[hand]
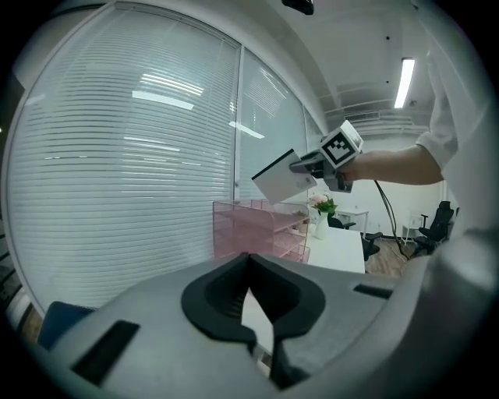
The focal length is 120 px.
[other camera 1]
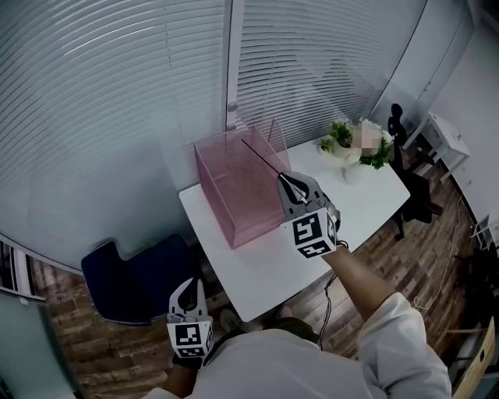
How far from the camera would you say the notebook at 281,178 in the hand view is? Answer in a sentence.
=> The notebook at 281,178 in the hand view sits 35.5 cm from the camera.
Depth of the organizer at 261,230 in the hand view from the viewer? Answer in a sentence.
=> Seen from the camera, the organizer at 261,230 in the hand view lies at a depth of 29.2 cm.
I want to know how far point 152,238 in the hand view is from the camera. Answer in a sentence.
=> The image puts point 152,238 in the hand view at a depth of 35.8 cm.
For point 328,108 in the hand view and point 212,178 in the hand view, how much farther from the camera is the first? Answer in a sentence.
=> Along the optical axis, point 328,108 in the hand view lies beyond point 212,178 in the hand view by 192.3 cm.
